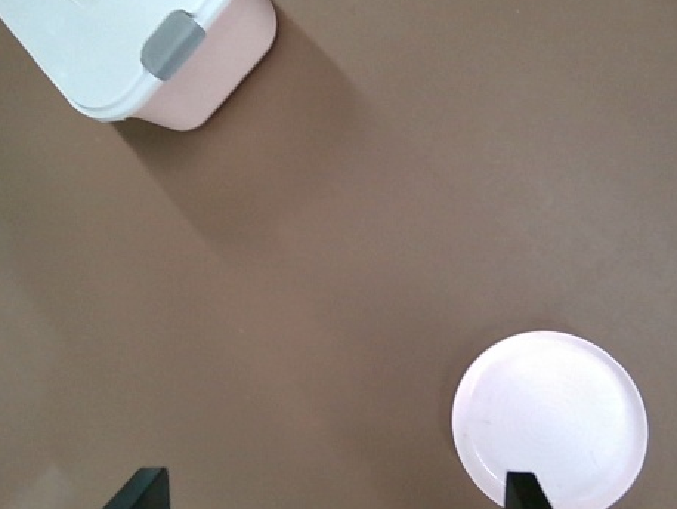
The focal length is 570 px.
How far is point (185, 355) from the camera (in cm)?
70.4
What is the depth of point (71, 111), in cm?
77.9
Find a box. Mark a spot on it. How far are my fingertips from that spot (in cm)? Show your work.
Where the fingertips would meet: at (342, 484), depth ≈ 16.4 cm
Box: at (113, 8), depth ≈ 57.9 cm
Forward = object depth - fingertip depth = 57.9 - 16.4 = 41.5 cm
Right of the fingertips ≈ -26.2 cm
Down from the fingertips ≈ -33.3 cm
Total distance = sqrt(forward^2 + right^2 + down^2) = sqrt(41.5^2 + (-26.2)^2 + (-33.3)^2) = 59.3 cm
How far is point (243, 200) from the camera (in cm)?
69.1
